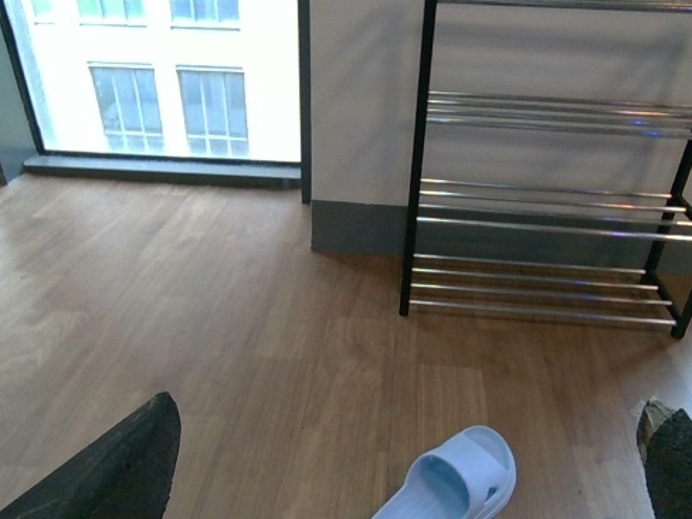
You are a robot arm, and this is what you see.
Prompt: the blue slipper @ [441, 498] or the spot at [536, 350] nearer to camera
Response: blue slipper @ [441, 498]

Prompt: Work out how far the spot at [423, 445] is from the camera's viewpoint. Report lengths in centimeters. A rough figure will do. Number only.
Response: 74

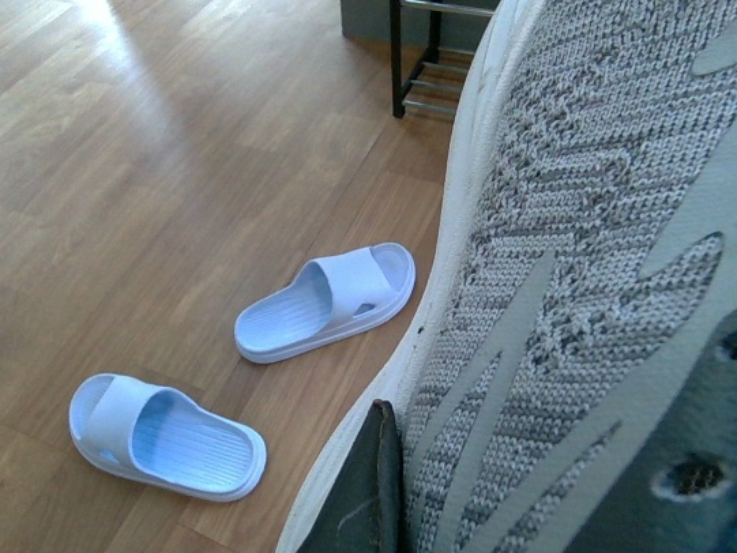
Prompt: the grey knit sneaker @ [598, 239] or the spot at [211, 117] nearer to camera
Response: grey knit sneaker @ [598, 239]

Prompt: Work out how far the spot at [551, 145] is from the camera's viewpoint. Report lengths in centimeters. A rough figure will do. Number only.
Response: 10

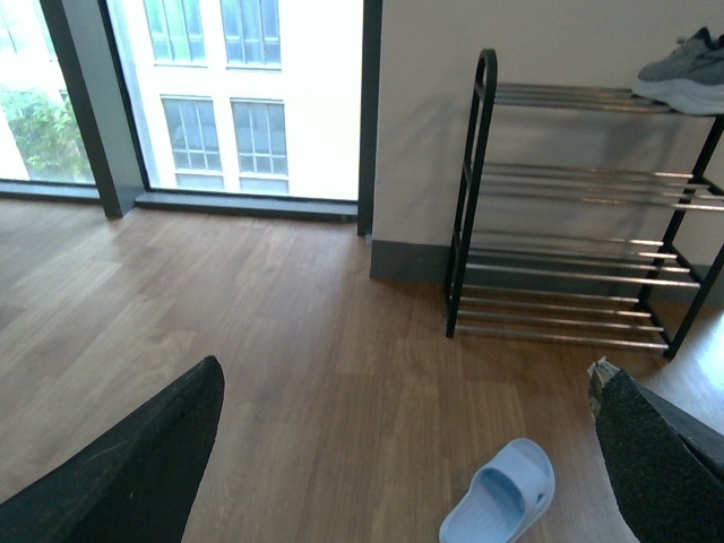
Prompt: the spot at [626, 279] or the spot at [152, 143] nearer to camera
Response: spot at [626, 279]

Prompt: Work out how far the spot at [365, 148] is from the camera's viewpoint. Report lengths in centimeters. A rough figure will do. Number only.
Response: 125

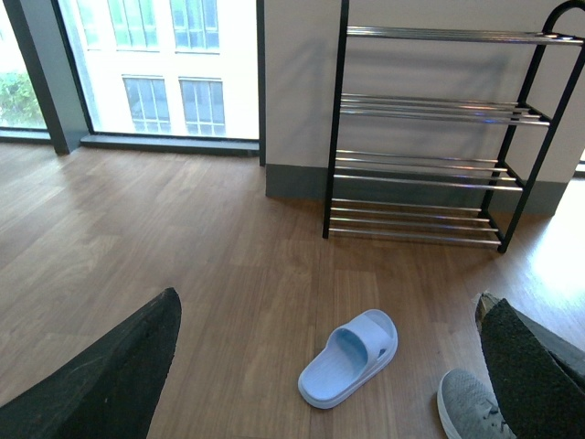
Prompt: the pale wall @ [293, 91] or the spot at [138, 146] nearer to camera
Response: pale wall @ [293, 91]

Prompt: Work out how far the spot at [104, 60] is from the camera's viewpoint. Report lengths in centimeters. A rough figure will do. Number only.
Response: 160

